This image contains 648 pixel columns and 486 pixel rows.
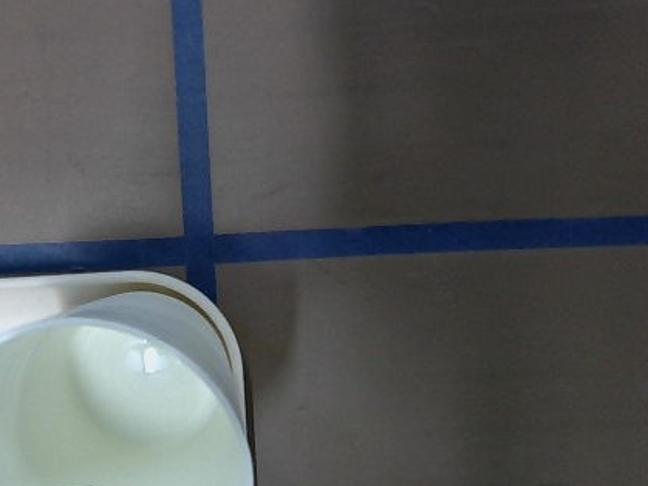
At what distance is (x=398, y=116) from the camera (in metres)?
0.24

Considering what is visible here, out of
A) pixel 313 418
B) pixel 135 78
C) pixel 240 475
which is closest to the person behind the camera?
pixel 240 475

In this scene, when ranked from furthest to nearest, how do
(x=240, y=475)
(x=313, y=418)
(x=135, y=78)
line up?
(x=313, y=418) → (x=135, y=78) → (x=240, y=475)

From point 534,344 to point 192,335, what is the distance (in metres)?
0.12

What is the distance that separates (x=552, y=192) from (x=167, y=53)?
0.14 meters

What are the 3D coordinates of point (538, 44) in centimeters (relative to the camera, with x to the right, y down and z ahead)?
(6.9, -6.5, 24.0)

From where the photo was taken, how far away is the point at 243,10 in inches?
9.09

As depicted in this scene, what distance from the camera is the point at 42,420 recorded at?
224 millimetres

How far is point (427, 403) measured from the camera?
0.830 feet

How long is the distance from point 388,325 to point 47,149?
0.13 metres

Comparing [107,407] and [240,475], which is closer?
[240,475]

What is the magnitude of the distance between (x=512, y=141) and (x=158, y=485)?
0.532ft

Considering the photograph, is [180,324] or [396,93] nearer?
[180,324]

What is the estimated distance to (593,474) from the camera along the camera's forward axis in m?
0.26

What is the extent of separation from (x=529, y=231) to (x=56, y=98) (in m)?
0.16

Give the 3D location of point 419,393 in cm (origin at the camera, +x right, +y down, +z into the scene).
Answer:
(3.3, 5.2, 25.2)

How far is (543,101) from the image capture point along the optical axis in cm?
24.2

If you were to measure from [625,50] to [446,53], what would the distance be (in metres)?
0.06

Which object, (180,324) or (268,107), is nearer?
(180,324)

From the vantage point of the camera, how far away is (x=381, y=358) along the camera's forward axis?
0.819 feet

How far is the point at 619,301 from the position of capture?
0.25m

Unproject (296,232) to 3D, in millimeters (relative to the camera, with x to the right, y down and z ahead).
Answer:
(-9, -3, 242)

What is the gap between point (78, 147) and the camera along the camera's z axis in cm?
23.2
